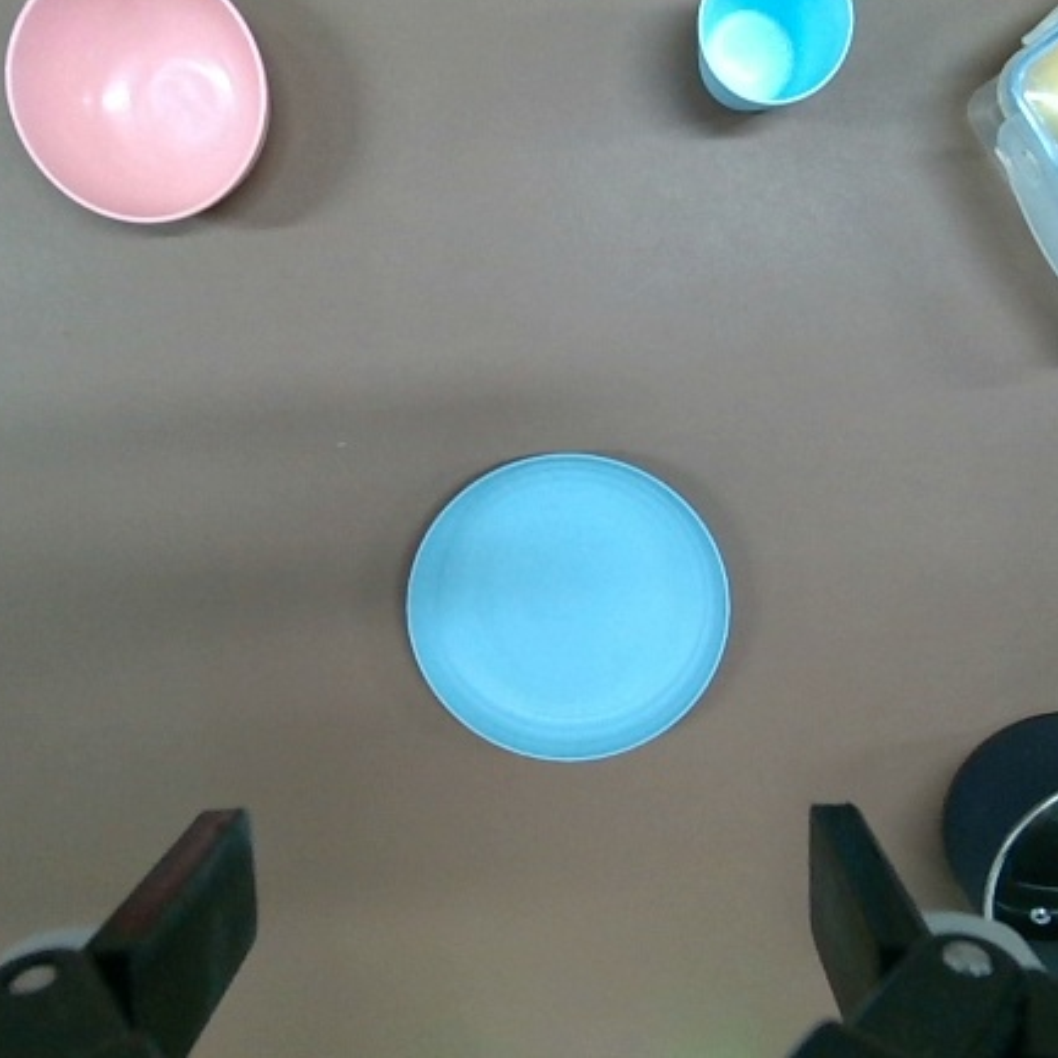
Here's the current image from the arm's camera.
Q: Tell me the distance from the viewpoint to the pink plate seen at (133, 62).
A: About 53.1 centimetres.
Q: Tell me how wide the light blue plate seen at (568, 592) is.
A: I'd say 20.4 centimetres.
